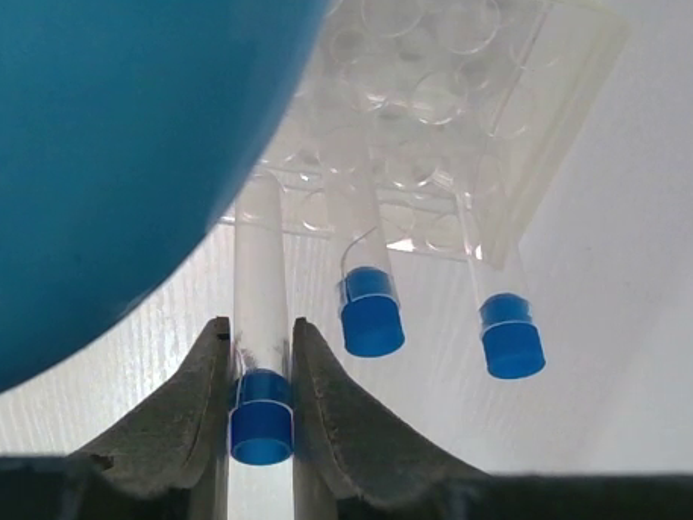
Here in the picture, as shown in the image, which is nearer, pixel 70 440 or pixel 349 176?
pixel 349 176

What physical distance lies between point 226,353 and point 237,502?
224 mm

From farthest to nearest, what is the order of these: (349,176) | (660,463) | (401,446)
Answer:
(660,463) → (349,176) → (401,446)

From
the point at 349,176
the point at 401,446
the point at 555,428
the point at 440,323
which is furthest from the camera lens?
the point at 555,428

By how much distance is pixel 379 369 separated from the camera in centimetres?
27.4

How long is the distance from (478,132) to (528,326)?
0.080 meters

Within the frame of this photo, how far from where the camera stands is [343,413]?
0.302 ft

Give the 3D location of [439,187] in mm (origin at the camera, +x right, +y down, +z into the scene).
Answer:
(29, -24, 217)

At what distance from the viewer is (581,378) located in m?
0.296

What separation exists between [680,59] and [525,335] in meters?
0.115

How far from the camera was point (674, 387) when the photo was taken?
1.015 feet

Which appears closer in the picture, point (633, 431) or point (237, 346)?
point (237, 346)

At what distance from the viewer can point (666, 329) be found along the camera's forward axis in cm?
28.5

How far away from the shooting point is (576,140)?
221 mm

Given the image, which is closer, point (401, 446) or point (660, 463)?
point (401, 446)

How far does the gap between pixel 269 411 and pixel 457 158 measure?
12.5 cm

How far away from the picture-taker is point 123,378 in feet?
0.833

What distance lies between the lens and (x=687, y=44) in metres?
0.207

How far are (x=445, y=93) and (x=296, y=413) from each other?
4.86 inches

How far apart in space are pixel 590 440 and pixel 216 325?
9.75 inches

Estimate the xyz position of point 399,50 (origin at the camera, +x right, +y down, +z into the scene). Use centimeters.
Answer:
(1.5, -6.0, 19.1)

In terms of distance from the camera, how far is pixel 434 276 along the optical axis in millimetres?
247

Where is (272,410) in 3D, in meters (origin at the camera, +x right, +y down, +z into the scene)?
(-0.013, 0.026, 0.115)
